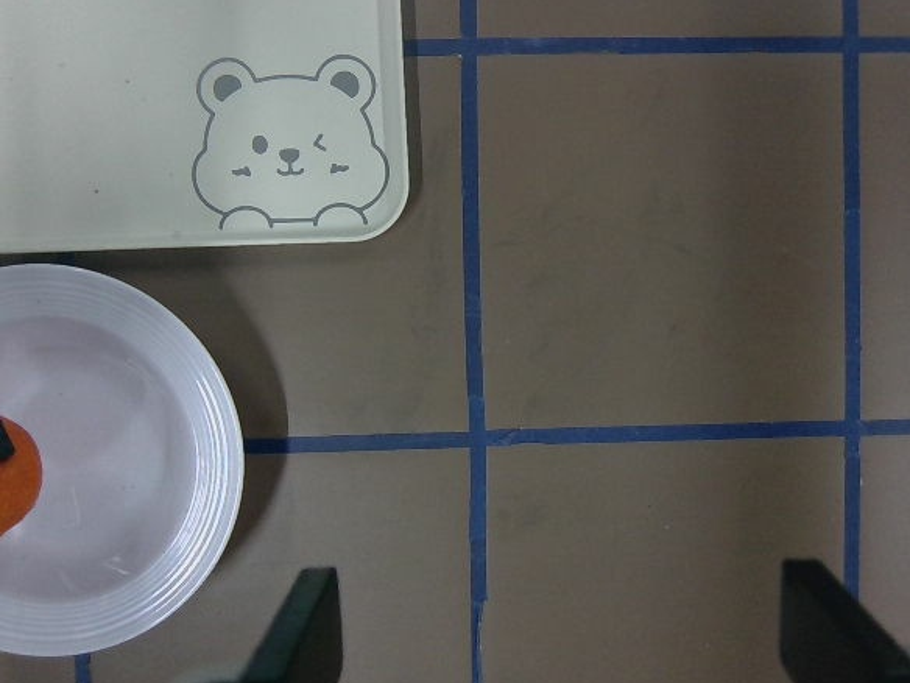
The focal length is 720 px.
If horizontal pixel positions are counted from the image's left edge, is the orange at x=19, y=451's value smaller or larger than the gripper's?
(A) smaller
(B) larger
A

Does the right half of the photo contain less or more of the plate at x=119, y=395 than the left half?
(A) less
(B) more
A

